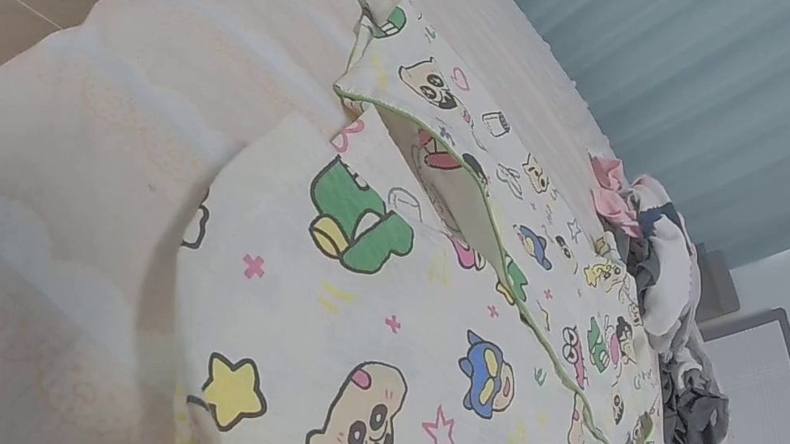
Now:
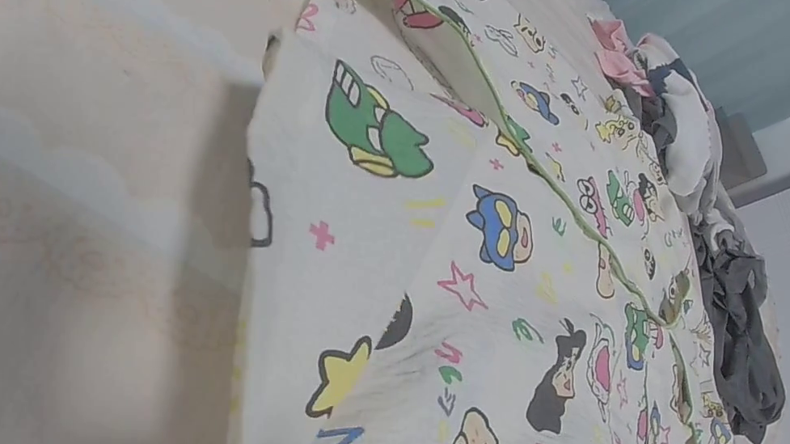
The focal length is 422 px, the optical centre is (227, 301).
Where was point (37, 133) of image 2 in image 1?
[47, 238]
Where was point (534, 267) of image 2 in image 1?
[510, 416]
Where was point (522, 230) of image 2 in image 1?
[505, 379]
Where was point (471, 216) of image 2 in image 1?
[462, 363]
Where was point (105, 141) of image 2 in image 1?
[116, 262]
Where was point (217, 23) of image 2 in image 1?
[248, 143]
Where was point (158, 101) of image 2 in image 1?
[177, 224]
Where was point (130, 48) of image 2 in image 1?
[158, 158]
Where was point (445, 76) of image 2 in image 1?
[454, 219]
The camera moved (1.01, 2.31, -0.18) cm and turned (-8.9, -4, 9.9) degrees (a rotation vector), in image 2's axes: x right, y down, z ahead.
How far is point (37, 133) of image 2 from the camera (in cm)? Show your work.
In image 1: (47, 238)
Lens distortion: too large to triangulate
Estimated depth ≈ 11.3 cm
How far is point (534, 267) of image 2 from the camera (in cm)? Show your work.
In image 1: (510, 416)
Lens distortion: too large to triangulate
Estimated depth ≈ 18.9 cm
